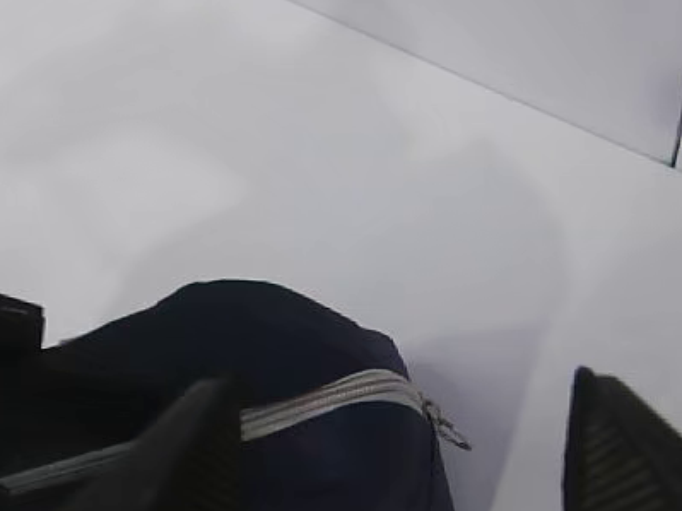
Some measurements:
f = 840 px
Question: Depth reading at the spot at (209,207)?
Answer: 59.3 cm

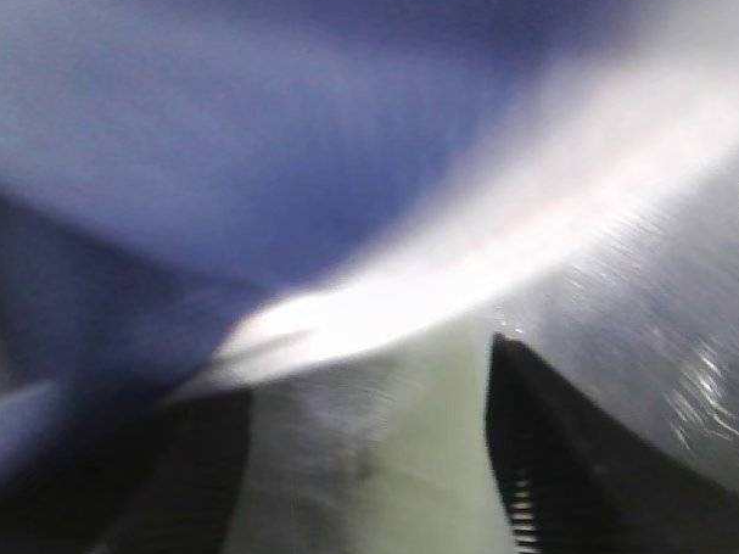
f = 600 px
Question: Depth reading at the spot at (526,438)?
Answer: 8.5 cm

